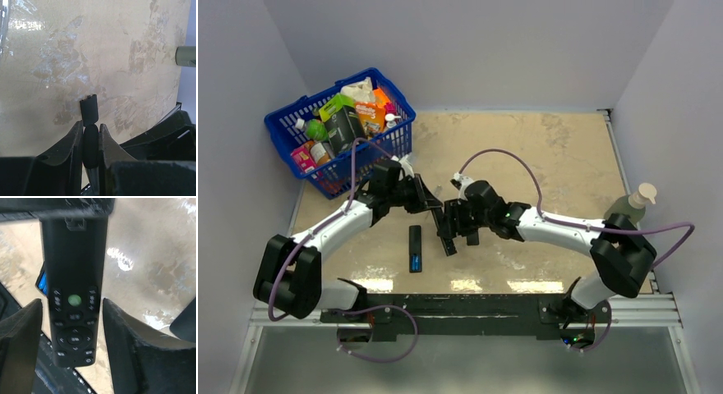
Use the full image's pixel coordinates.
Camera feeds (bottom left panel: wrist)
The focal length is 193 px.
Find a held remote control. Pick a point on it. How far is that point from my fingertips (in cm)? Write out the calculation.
Where the fingertips would meet: at (72, 302), depth ≈ 14.9 cm
Held remote control: at (72, 267), depth ≈ 12.6 cm
Ahead = object depth − fingertip depth = 12.6 − 14.9 = -2.3 cm
Right of the fingertips ≈ 0.1 cm
Down from the fingertips ≈ -2.6 cm
Distance = √(ahead² + right² + down²) = √((-2.3)² + 0.1² + (-2.6)²) = 3.5 cm
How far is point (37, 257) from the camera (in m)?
0.298
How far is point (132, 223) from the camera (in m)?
0.209
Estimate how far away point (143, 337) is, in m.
0.077
